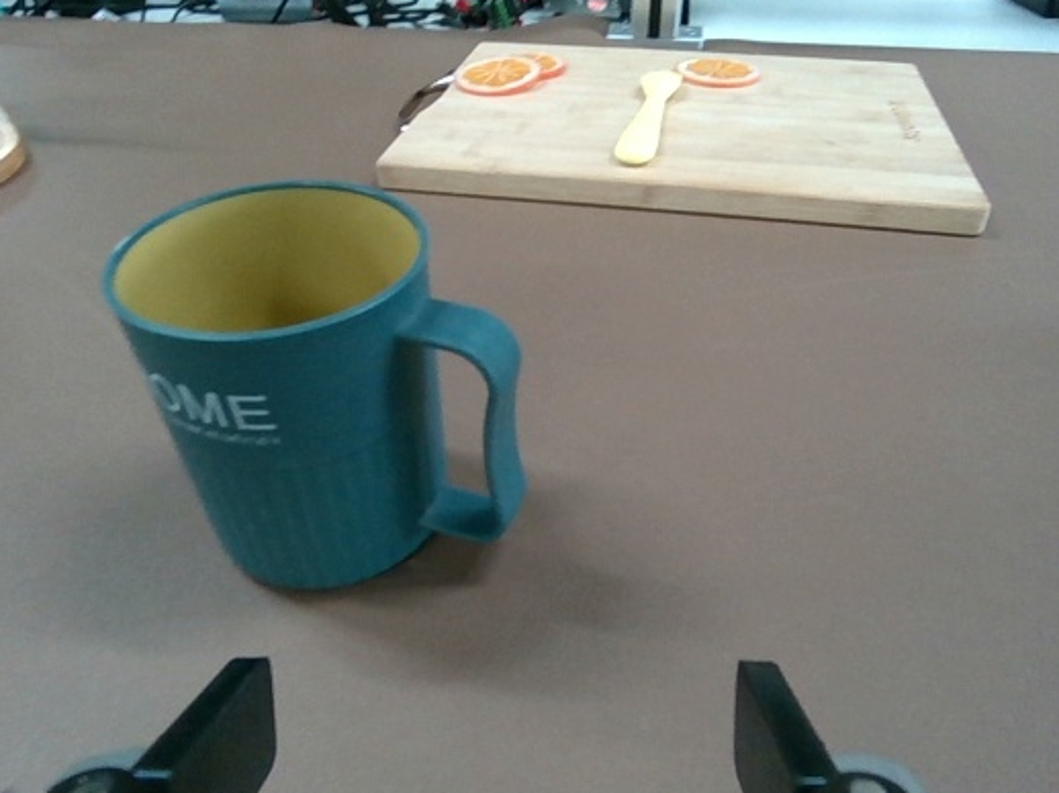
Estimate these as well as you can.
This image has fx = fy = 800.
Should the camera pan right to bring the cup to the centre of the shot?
No.
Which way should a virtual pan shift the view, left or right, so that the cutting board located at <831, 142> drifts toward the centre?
Right.
